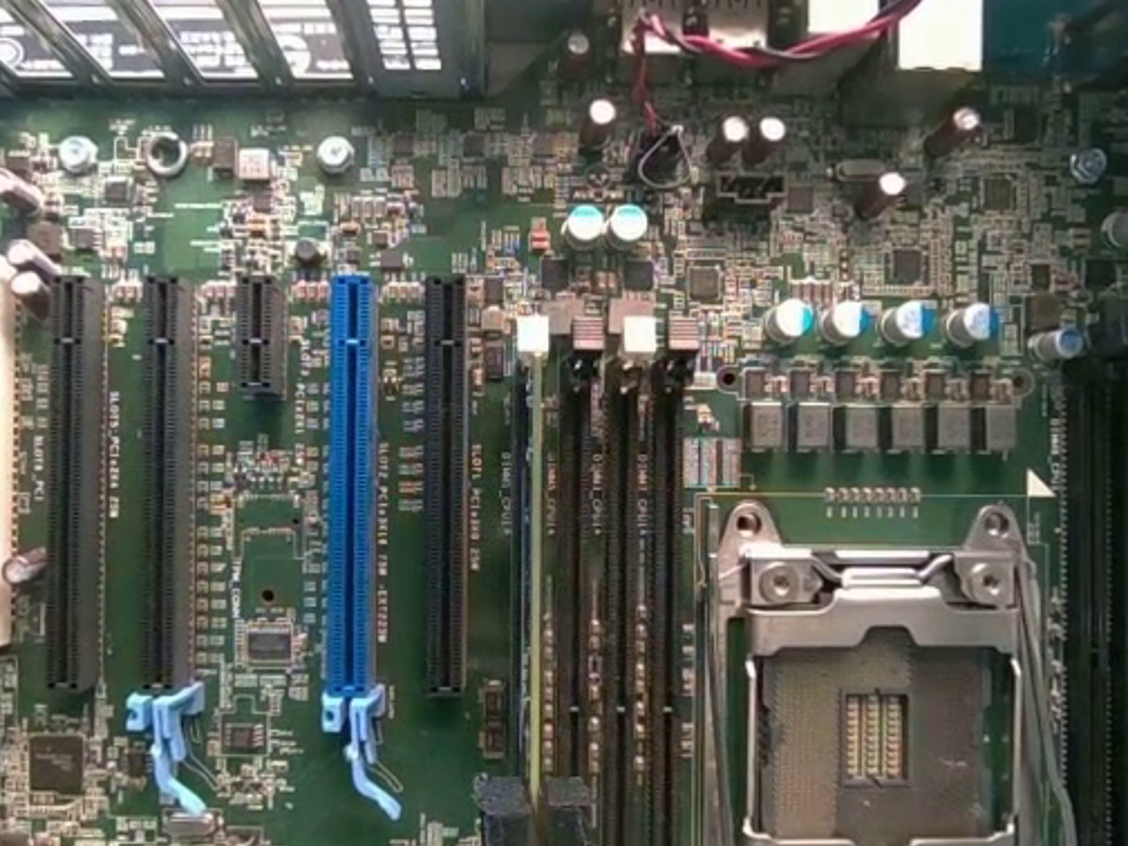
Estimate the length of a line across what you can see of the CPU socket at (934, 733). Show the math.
Physical span ≈ 6.6 cm
Edges: (749, 731), (1042, 735)
Span in the image = sqrt((1042 - 749)^2 + (735 - 731)^2) = 293 px
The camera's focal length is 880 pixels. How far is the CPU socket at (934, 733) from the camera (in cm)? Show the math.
Distance from the camera = focal length * physical span / span in the image = 880 * 6.6 / 293 = 19.8 cm
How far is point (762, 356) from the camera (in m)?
0.20
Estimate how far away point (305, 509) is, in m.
0.20
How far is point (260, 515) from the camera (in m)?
0.20
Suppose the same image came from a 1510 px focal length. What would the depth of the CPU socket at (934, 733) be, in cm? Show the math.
Distance from the camera = focal length * physical span / span in the image = 1510 * 6.6 / 293 = 34.0 cm
